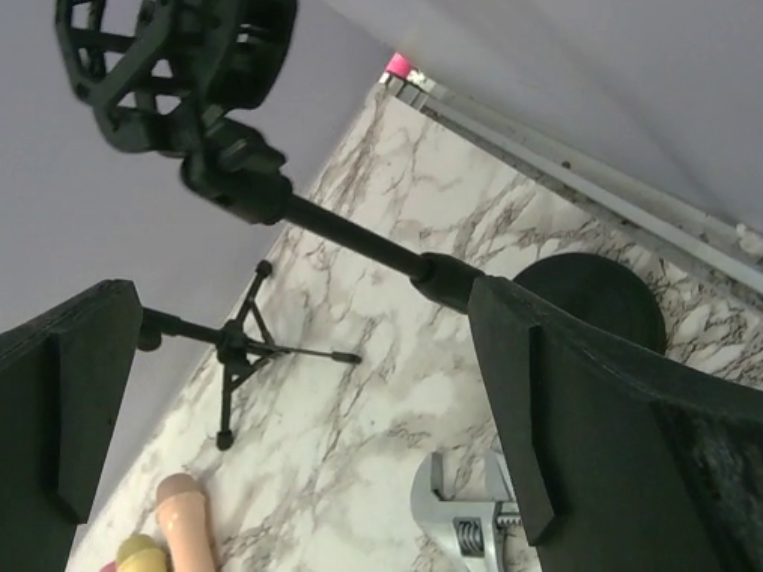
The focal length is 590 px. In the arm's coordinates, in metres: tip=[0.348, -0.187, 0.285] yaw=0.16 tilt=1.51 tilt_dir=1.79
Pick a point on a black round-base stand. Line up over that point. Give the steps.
Black round-base stand: at (586, 285)
Spot straight below the gripper: (706, 454)
Error right in the picture ≈ -0.026 m
Error up in the picture ≈ 0.100 m
Picture right, in the arm's axes = (cos(yaw), sin(yaw)) = (cos(0.16), sin(0.16)) = (0.987, 0.159)
Picture up, in the arm's axes = (-sin(yaw), cos(yaw)) = (-0.159, 0.987)
Move = error right × picture right + error up × picture up = -0.026 × (0.987, 0.159) + 0.100 × (-0.159, 0.987) = (-0.042, 0.095) m
Goal = tip + move = (0.348, -0.187) + (-0.042, 0.095) = (0.306, -0.092) m
Length of the move = √((-0.042)² + 0.095²) = 0.104 m
Lined up before moving (within 0.02 m)? 0.104 ≥ 0.02, so no
